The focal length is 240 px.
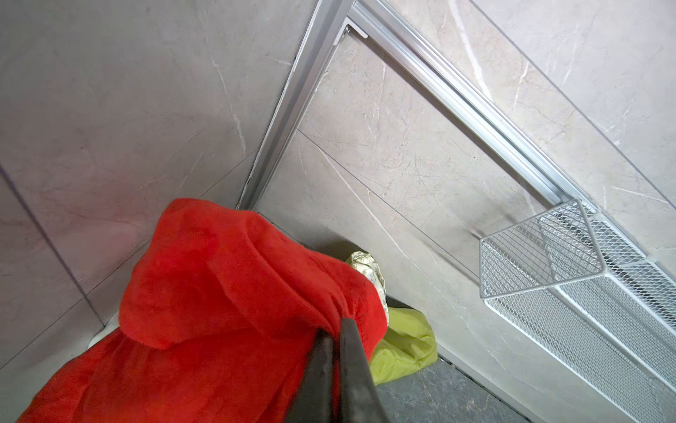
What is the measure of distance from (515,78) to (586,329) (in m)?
0.45

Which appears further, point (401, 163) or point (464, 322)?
point (464, 322)

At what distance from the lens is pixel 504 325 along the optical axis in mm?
504

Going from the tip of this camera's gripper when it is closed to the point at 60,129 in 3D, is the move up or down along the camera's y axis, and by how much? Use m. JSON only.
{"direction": "up", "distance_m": 0.082}

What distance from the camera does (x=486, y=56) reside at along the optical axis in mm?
264

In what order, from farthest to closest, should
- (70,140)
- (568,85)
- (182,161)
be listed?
(568,85), (182,161), (70,140)

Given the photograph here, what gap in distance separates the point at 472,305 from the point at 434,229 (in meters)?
0.21

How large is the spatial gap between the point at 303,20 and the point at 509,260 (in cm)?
43.6

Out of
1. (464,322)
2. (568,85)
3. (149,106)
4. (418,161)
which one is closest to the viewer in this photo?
(149,106)

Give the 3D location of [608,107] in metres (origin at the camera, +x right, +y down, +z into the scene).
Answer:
(0.291, -0.094, 0.253)

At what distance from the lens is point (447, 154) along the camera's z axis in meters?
0.34

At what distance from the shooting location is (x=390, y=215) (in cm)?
43.5

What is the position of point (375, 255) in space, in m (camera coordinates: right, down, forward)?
(0.081, 0.107, 0.507)

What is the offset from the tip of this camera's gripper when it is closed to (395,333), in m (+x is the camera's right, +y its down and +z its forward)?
(0.121, 0.206, 0.398)

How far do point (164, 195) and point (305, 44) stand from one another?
0.22 metres

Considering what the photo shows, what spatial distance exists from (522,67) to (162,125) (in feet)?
1.15

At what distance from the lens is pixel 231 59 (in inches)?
7.55

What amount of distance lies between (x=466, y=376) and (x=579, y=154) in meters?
0.56

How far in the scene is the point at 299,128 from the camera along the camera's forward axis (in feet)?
1.31

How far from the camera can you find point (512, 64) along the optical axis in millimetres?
260

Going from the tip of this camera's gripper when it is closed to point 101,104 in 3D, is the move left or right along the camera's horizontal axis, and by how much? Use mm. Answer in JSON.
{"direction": "left", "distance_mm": 121}

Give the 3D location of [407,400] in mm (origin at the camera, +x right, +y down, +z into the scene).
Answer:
(144, 383, 486)

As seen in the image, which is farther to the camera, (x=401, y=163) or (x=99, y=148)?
(x=401, y=163)

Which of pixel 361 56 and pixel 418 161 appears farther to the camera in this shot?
pixel 418 161

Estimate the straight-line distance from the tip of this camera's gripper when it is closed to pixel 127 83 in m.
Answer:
0.16

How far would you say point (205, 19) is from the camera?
0.14 meters

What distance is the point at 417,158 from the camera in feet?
1.18
